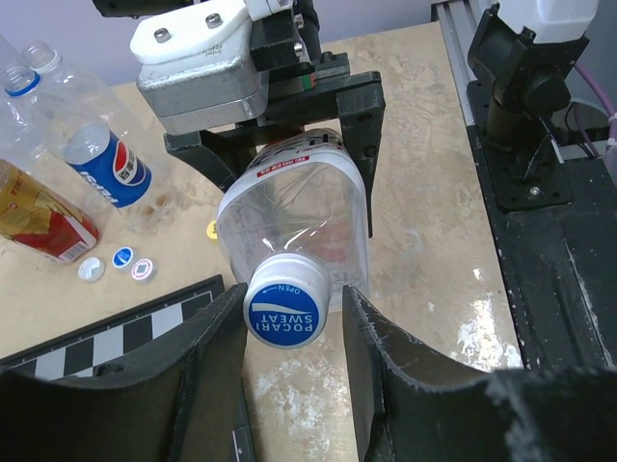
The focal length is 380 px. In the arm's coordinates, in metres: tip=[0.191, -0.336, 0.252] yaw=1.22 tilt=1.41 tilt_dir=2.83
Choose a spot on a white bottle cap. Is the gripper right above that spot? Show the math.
White bottle cap: pixel (290, 288)
Where the gripper would land: (293, 295)
Offset right in the image ≈ 0.006 m
Offset up in the image ≈ -0.006 m
Image right, in the arm's axes = (cos(yaw), sin(yaw)) = (cos(1.22), sin(1.22)) = (0.344, 0.939)
Image up, in the arm's axes = (-sin(yaw), cos(yaw)) = (-0.939, 0.344)
Move = offset right * image right + offset up * image up = 0.006 * (0.344, 0.939) + (-0.006) * (-0.939, 0.344) = (0.008, 0.004) m
Target = tip + move = (0.191, -0.336) + (0.008, 0.004) = (0.199, -0.332) m
Length of the move = sqrt(0.008^2 + 0.004^2) = 0.009 m
Lined up (within 0.02 m)? 0.009 < 0.02, so yes
